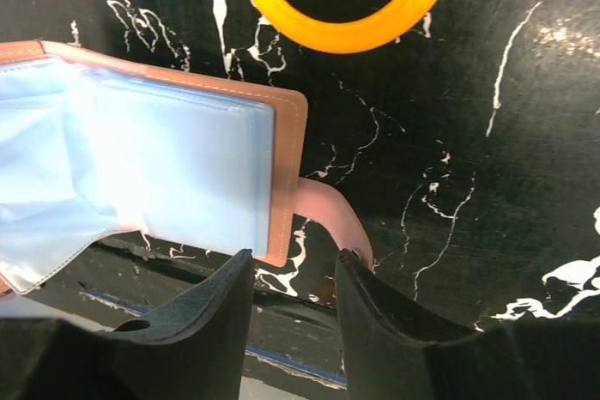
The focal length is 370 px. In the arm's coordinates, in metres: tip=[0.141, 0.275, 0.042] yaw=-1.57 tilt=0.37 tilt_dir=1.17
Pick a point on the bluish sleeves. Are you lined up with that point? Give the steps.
Bluish sleeves: at (182, 162)
Going straight down, the gripper lands at: (311, 217)
Offset right in the image ≈ -0.052 m
Offset up in the image ≈ 0.027 m
Image right, in the arm's axes = (cos(yaw), sin(yaw)) = (cos(-1.57), sin(-1.57)) = (0.001, -1.000)
Image up, in the arm's axes = (-sin(yaw), cos(yaw)) = (1.000, 0.001)
Move = offset right × image right + offset up × image up = -0.052 × (0.001, -1.000) + 0.027 × (1.000, 0.001) = (0.027, 0.052) m
Target = tip + move = (0.141, 0.275) + (0.027, 0.052) = (0.168, 0.327) m
Length of the move = √(0.027² + 0.052²) = 0.059 m
Lined up (within 0.02 m)? 0.059 ≥ 0.02, so no
